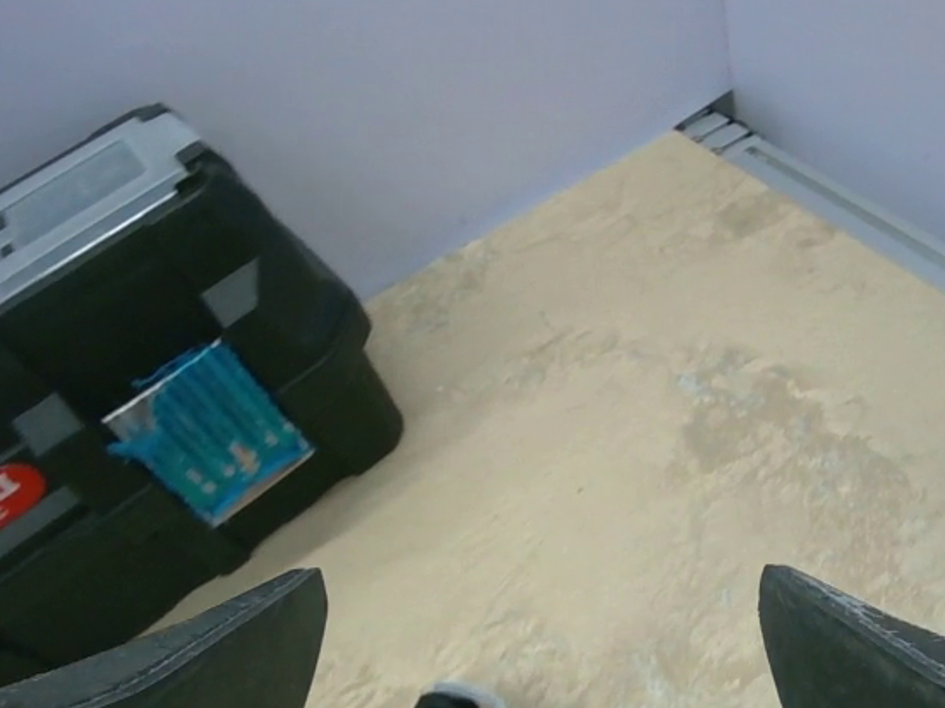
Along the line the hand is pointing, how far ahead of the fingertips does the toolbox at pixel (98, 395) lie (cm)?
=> 18.0 cm
